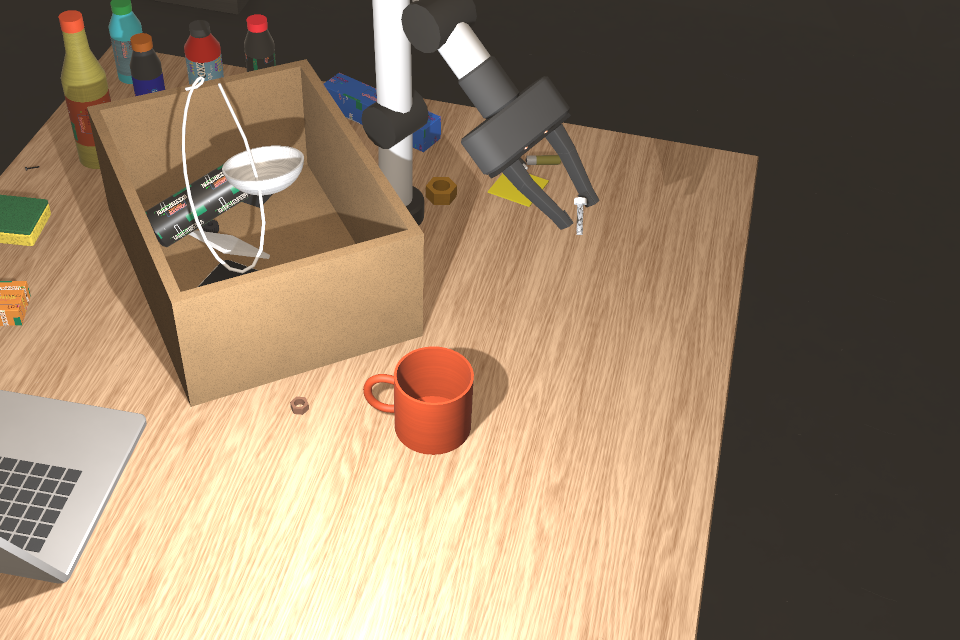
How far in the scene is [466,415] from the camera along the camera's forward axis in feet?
4.66

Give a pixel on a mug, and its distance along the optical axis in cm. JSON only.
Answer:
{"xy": [429, 385], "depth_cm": 148.1}

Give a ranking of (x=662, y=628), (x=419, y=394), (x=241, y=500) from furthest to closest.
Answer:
(x=419, y=394)
(x=241, y=500)
(x=662, y=628)

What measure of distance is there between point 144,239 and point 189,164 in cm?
31.7

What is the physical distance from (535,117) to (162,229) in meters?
0.50

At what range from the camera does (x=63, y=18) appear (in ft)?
5.39

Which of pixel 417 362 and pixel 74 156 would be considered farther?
pixel 74 156

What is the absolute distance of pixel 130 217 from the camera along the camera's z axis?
1.50m

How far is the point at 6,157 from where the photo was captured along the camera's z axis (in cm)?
288.4

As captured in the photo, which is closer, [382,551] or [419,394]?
[382,551]

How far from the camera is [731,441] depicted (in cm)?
235.5

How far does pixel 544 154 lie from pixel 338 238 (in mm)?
358

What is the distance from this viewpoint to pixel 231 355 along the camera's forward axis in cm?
144.6

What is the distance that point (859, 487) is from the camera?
2.29 metres

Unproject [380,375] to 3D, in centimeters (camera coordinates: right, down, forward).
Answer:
(-11.4, 6.3, 141.7)

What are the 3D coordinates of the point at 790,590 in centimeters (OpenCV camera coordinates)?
(53.1, 46.2, 212.1)

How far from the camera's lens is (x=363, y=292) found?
58.02 inches

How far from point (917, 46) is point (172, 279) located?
8.630ft
